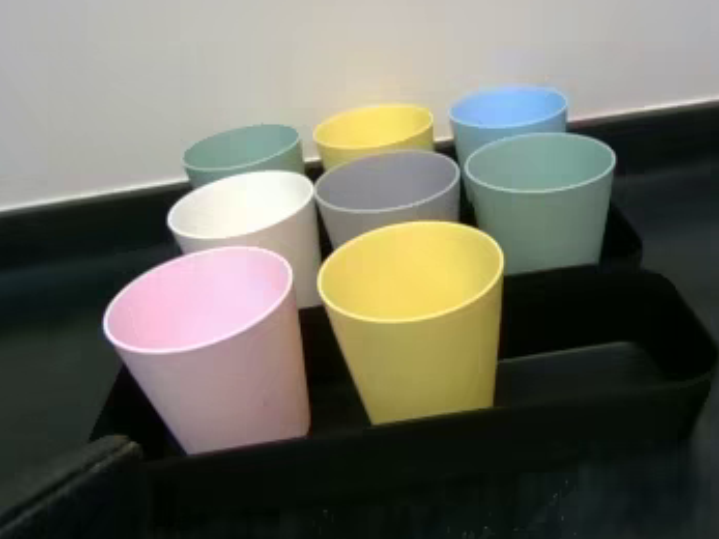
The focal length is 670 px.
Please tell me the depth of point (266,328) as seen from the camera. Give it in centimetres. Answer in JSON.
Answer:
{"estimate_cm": 25.7}
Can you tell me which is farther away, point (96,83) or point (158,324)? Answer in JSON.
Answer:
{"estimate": "point (96,83)"}
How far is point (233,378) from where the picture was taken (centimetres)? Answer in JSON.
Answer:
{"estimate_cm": 25.6}
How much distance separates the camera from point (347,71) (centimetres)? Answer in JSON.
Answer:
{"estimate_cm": 45.5}
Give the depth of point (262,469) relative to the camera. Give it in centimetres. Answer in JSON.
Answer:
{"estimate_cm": 26.7}
